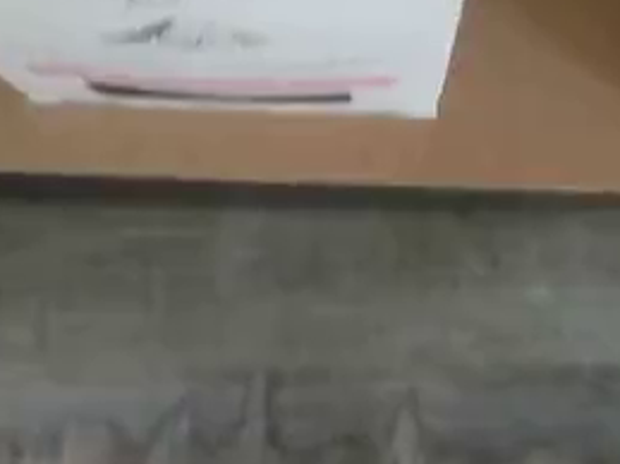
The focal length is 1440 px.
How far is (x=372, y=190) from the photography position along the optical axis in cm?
49.8

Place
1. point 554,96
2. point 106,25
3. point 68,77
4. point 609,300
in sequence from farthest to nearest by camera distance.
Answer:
point 609,300
point 554,96
point 68,77
point 106,25

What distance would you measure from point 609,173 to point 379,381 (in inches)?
4.54

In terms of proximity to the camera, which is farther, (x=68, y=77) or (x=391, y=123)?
(x=391, y=123)

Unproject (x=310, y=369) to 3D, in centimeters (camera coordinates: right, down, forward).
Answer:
(0.0, 4.7, 49.2)

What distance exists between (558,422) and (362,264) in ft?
0.283

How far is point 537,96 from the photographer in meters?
0.427

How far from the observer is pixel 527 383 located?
1.602 feet

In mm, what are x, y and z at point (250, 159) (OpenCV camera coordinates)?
(-18, -22, 432)

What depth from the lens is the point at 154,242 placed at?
50.0 cm

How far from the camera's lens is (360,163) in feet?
1.411

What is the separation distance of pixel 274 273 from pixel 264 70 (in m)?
0.156

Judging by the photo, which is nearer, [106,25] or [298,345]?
[106,25]

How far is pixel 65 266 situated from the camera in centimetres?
50.0

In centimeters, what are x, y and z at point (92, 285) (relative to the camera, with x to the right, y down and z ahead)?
(-7.4, 1.8, 49.9)

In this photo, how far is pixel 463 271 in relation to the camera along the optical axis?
0.494 m

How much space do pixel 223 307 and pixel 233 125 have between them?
0.290 feet

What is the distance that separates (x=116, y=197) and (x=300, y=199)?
6.3 centimetres

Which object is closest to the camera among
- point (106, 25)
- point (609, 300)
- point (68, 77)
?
point (106, 25)

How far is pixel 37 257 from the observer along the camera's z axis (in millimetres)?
501

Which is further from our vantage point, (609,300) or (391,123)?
(609,300)

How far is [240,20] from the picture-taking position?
0.987 feet

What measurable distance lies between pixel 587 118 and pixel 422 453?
133mm
